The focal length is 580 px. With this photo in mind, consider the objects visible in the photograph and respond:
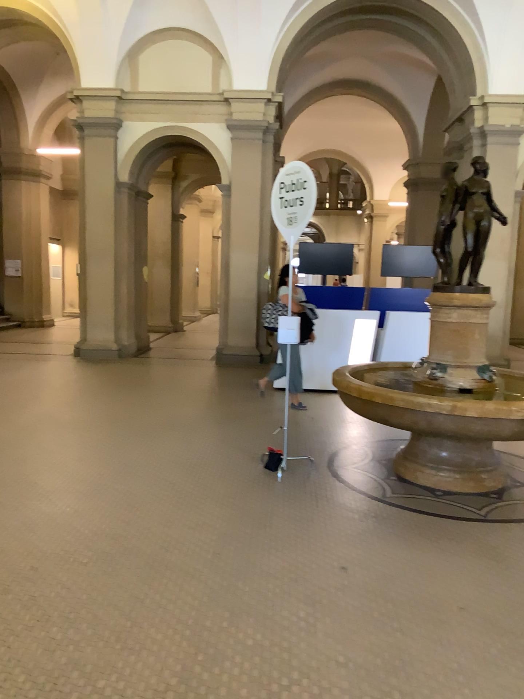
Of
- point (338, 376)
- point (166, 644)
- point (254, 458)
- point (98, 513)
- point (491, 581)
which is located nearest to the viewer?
point (166, 644)

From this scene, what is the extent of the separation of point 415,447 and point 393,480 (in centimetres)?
38

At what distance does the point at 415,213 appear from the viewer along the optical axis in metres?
4.97

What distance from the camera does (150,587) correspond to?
2.91 metres

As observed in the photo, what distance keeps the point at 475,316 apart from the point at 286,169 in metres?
1.90

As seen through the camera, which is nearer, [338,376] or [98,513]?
[98,513]

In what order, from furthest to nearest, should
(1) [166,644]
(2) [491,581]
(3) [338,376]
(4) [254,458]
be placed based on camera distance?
(4) [254,458] > (3) [338,376] > (2) [491,581] > (1) [166,644]

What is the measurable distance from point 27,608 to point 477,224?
4011 millimetres

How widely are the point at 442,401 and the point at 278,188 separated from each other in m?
2.12

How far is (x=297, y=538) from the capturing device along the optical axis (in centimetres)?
353

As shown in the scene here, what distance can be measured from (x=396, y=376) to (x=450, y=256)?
106 centimetres

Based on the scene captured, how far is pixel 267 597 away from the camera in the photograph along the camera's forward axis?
9.36 ft

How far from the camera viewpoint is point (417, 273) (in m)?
4.82

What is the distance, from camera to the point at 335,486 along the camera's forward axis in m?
4.38

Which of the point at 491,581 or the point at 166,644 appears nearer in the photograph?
the point at 166,644

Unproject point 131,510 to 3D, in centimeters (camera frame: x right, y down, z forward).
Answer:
(-85, 111, 382)

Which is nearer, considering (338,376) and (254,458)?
(338,376)

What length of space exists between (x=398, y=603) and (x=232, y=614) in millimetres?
818

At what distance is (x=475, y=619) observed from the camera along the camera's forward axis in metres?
2.73

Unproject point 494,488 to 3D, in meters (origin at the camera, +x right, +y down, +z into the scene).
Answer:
(1.72, 1.08, 4.28)

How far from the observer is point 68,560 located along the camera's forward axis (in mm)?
3148

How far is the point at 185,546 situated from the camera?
3.36m

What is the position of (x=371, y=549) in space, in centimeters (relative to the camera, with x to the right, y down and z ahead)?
(65, 121, 341)
